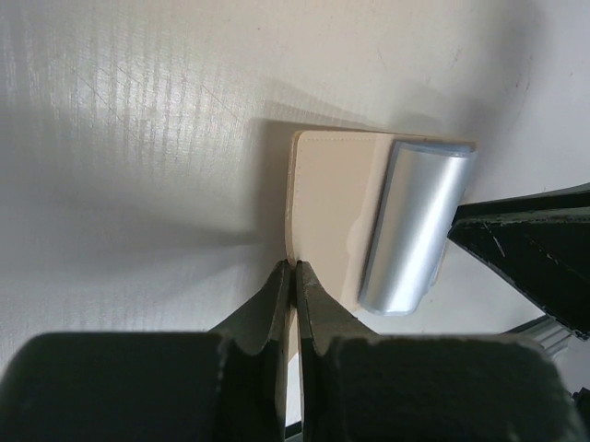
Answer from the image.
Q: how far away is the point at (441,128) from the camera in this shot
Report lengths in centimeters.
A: around 20.1 centimeters
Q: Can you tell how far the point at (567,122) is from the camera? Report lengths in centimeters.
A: around 30.8 centimeters
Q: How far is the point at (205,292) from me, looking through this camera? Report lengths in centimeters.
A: around 14.6 centimeters
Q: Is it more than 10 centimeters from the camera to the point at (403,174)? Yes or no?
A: yes
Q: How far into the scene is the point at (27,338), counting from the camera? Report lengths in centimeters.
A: around 11.2 centimeters
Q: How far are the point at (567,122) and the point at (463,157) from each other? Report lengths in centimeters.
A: around 20.8 centimeters
